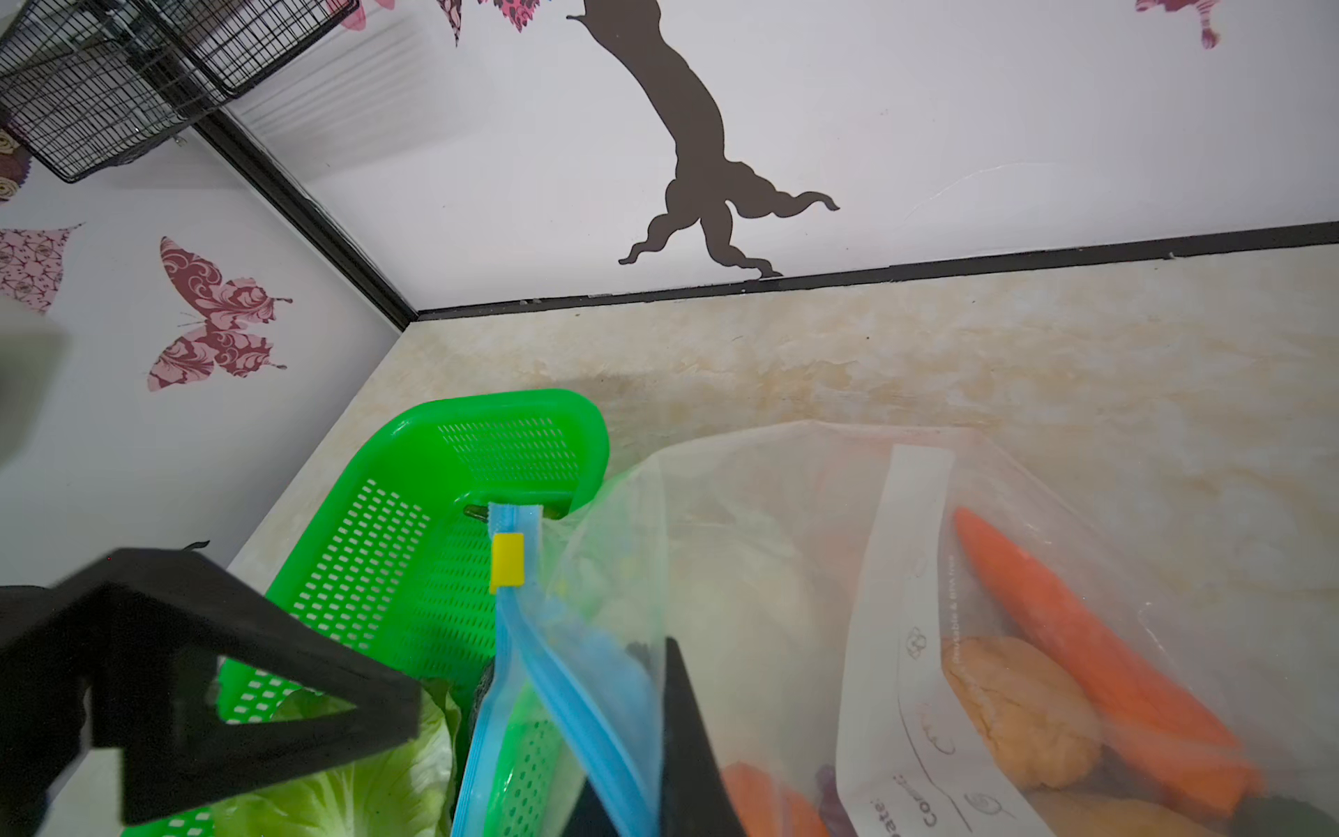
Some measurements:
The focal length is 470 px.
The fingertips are 22 cm off the countertop.
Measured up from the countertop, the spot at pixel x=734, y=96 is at 15 cm.
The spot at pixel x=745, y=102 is 15 cm above the countertop.
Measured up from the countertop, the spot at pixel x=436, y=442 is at 7 cm.
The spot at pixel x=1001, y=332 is 0 cm above the countertop.
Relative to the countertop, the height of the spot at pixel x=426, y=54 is 27 cm.
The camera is 32 cm above the countertop.
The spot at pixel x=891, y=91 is 13 cm above the countertop.
